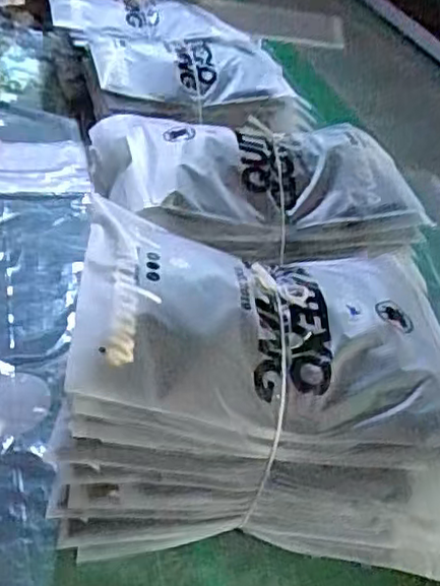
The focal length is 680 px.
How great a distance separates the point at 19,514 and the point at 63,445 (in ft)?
0.483

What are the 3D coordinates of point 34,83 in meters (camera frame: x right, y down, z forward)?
(-0.386, -0.432, 1.452)

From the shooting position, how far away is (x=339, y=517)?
0.546 meters

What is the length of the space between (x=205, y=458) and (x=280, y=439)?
0.190 feet

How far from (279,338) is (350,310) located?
0.083 meters

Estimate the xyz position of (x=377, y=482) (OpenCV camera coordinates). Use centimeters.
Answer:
(12.3, 14.8, 52.8)

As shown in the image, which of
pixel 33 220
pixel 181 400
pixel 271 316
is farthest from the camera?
pixel 33 220

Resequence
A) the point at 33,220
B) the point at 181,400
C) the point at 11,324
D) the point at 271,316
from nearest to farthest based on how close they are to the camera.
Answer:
the point at 181,400 < the point at 271,316 < the point at 11,324 < the point at 33,220

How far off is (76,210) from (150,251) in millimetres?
545

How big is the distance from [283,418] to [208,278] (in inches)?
4.79

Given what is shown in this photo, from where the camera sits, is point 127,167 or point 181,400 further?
point 127,167

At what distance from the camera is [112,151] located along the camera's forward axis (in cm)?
87.4

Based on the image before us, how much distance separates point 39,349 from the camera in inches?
30.46

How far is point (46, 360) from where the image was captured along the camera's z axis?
759 millimetres

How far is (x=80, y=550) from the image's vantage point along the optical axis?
54.5cm

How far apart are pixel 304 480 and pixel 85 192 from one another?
688 mm

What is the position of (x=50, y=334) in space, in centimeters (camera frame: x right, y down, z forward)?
(-19.9, 4.9, 79.6)

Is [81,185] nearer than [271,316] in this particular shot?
No

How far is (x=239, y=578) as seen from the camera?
57.5cm

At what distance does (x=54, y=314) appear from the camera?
2.725 ft

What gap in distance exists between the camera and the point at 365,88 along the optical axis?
241.0 cm

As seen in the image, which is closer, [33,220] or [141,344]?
[141,344]

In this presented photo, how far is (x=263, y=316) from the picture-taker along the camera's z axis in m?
0.538
